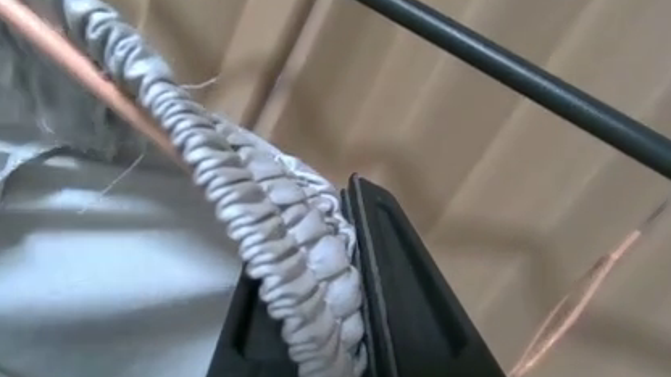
### For this image, determine the depth of the surface at (494, 269). In cm, please.
68.3

### For this image, determine the depth of the surface at (576, 219). In cm, please.
64.0

### For this image, determine the depth of the surface at (537, 298). In cm, please.
67.5

